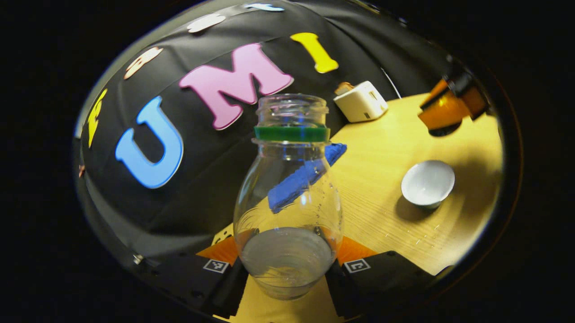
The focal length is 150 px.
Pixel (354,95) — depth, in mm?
Its depth is about 477 mm.
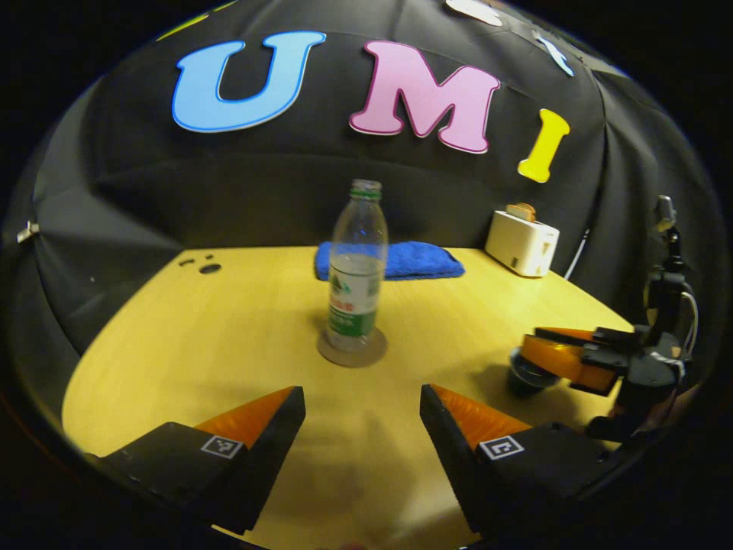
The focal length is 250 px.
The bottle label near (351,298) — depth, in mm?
Its depth is about 259 mm.
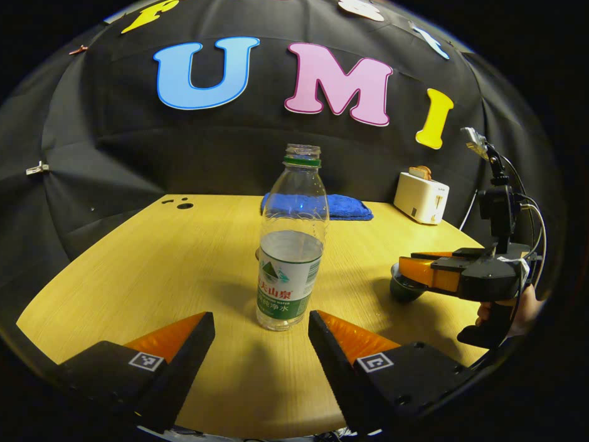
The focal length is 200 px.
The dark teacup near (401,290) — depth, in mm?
Its depth is about 265 mm.
